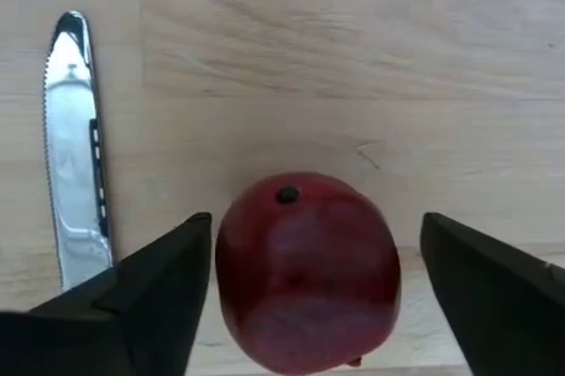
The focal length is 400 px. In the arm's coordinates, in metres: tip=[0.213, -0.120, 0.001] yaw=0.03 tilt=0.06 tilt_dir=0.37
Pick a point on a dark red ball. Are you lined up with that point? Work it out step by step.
Dark red ball: at (307, 267)
Spot straight below the gripper: (314, 227)
Error right in the image ≈ -0.005 m
Error up in the image ≈ 0.002 m
Image right, in the arm's axes = (cos(yaw), sin(yaw)) = (cos(0.03), sin(0.03)) = (1.000, 0.030)
Image up, in the arm's axes = (-sin(yaw), cos(yaw)) = (-0.030, 1.000)
Move = error right × image right + error up × image up = -0.005 × (1.000, 0.030) + 0.002 × (-0.030, 1.000) = (-0.005, 0.002) m
Target = tip + move = (0.213, -0.120) + (-0.005, 0.002) = (0.208, -0.118) m
Length of the move = √((-0.005)² + 0.002²) = 0.005 m
Lined up (within 0.02 m)? 0.005 < 0.02, so yes
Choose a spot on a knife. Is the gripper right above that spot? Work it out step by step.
Knife: at (80, 153)
Spot straight below the gripper: (314, 227)
Error right in the image ≈ -0.067 m
Error up in the image ≈ 0.017 m
Image right, in the arm's axes = (cos(yaw), sin(yaw)) = (cos(0.03), sin(0.03)) = (1.000, 0.030)
Image up, in the arm's axes = (-sin(yaw), cos(yaw)) = (-0.030, 1.000)
Move = error right × image right + error up × image up = -0.067 × (1.000, 0.030) + 0.017 × (-0.030, 1.000) = (-0.068, 0.015) m
Target = tip + move = (0.213, -0.120) + (-0.068, 0.015) = (0.145, -0.105) m
Length of the move = √((-0.068)² + 0.015²) = 0.070 m
Lined up (within 0.02 m)? 0.070 ≥ 0.02, so no
